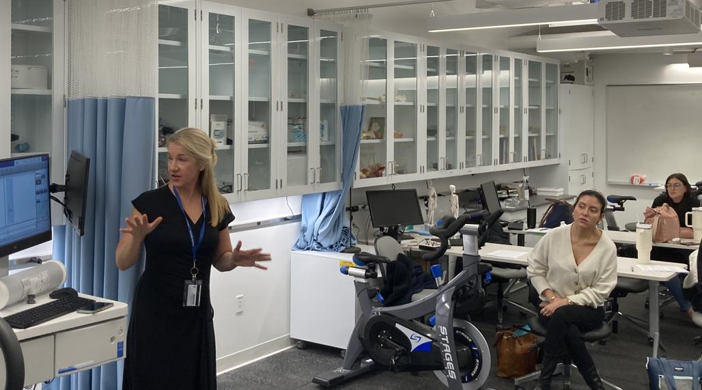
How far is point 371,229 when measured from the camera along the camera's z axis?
664 cm

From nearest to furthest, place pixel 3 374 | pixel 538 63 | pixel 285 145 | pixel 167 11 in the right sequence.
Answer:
pixel 3 374 < pixel 167 11 < pixel 285 145 < pixel 538 63

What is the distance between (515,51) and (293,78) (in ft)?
13.5

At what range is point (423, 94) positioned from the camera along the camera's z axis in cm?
669

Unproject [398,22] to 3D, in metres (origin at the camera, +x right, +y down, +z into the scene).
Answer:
(0.38, -1.40, 6.76)

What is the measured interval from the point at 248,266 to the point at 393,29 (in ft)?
12.9

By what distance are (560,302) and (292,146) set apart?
1961 millimetres

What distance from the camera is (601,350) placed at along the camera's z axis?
19.2 feet

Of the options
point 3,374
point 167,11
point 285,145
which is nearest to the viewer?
point 3,374

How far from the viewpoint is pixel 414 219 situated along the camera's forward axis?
6.38 m

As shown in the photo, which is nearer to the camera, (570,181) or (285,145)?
(285,145)

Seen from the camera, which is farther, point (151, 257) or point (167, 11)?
point (167, 11)

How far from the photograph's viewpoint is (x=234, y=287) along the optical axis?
5278 millimetres

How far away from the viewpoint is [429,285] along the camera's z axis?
16.2ft

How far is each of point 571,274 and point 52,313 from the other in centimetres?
290

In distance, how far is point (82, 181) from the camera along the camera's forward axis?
347cm

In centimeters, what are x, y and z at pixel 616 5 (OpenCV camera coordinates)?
(158, -113, 505)

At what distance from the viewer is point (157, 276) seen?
122 inches

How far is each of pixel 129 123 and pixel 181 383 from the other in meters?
1.26

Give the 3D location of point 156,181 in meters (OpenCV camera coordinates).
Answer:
(-0.92, -0.06, 3.82)

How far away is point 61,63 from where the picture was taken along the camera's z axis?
3.81 meters

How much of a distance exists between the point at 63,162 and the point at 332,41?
7.78 feet
